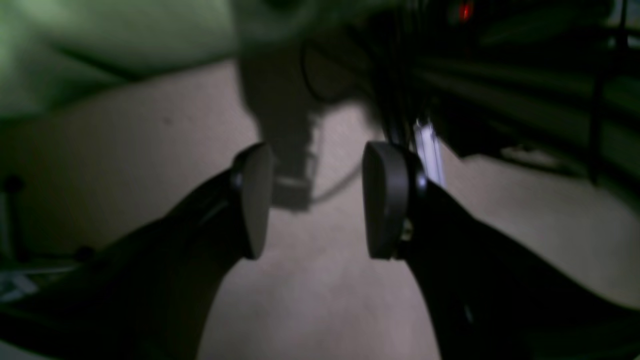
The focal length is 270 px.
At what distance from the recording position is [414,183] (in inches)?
3.24

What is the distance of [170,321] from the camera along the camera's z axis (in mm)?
60

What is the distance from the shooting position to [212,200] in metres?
0.08

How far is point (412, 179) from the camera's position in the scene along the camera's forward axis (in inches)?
3.26

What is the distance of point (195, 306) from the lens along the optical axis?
7.2cm

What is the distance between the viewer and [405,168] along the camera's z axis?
8.4cm

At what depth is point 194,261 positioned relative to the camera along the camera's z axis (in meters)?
0.07

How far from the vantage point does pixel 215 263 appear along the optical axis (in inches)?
3.23

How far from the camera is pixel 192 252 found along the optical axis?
70mm
